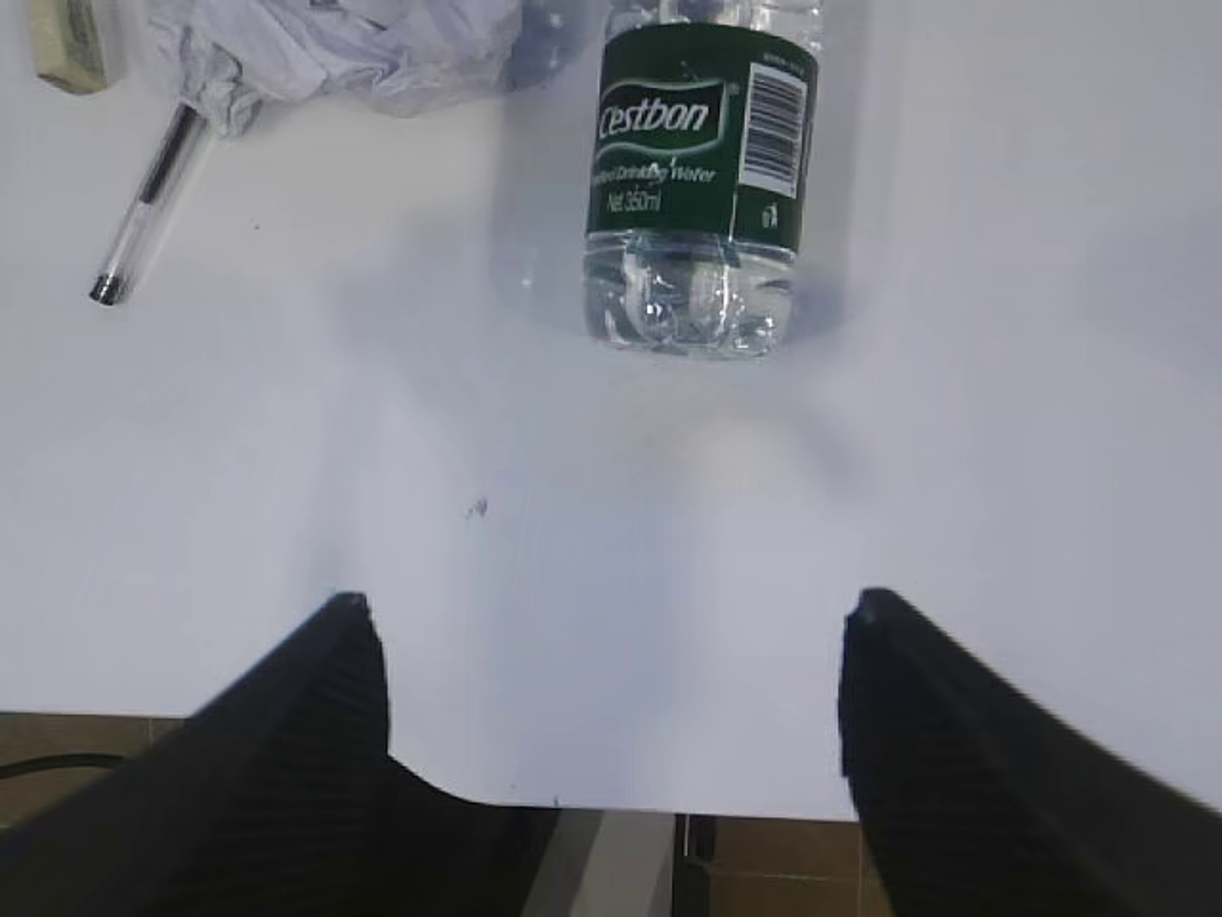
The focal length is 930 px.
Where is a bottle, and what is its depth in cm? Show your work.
Position in the image: (697, 172)
Opposite edges: (593, 164), (805, 185)
Size in pixels = √((805 - 593)² + (185 - 164)²) = 213 px
Real size ≈ 5.9 cm
Depth = focal length × real size / size in pixels = 930 × 5.9 / 213 = 25.8 cm
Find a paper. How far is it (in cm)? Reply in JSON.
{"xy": [344, 48], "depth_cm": 27.0}
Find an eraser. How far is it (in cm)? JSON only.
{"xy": [67, 41], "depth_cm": 30.9}
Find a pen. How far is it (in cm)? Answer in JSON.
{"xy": [149, 213], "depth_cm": 32.5}
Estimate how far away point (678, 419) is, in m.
0.305
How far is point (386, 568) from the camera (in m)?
0.317
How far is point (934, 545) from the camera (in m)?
0.295
